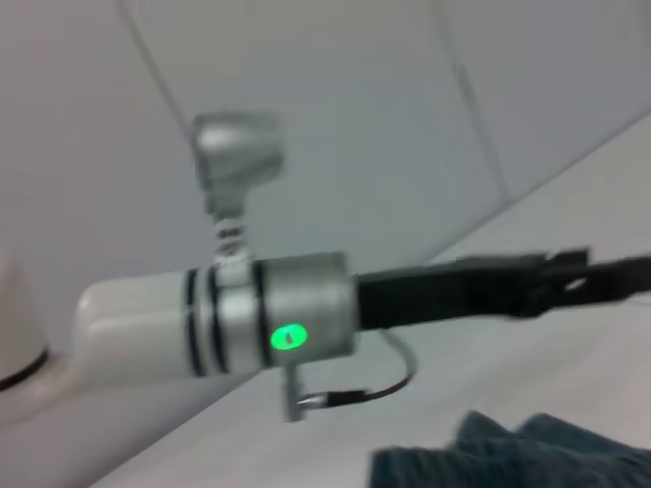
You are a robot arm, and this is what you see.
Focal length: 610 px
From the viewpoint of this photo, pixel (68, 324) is 737 mm away.
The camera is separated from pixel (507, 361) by 562 mm.
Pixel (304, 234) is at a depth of 837 mm.
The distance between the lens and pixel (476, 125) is 916 mm.
